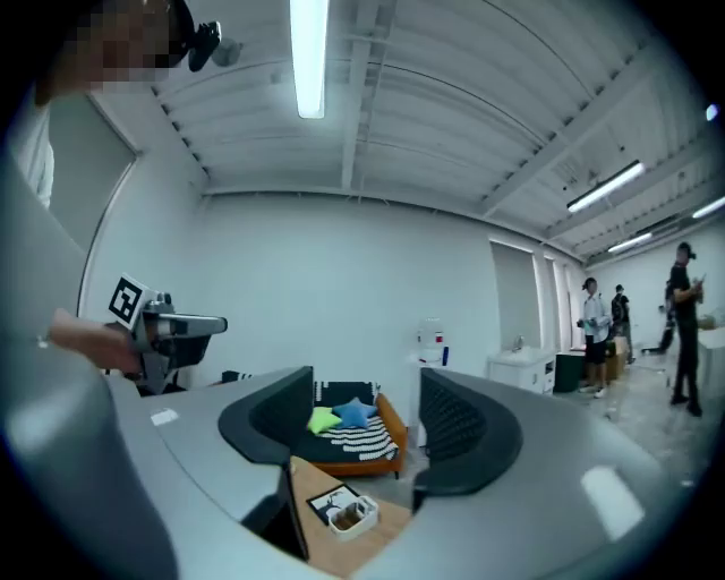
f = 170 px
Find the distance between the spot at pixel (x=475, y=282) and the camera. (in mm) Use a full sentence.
The distance from the camera to the spot at pixel (x=475, y=282) is 2017 mm.
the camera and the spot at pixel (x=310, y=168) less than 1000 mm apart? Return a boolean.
False
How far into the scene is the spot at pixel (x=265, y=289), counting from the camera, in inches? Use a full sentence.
The distance from the camera to the spot at pixel (x=265, y=289) is 63.5 in.
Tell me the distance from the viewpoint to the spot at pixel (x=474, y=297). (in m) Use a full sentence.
In this image, the depth of the spot at pixel (x=474, y=297) is roughly 1.966 m.
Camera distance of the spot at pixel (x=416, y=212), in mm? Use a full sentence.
The spot at pixel (x=416, y=212) lies at roughly 2108 mm from the camera.
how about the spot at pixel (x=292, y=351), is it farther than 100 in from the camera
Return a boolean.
False
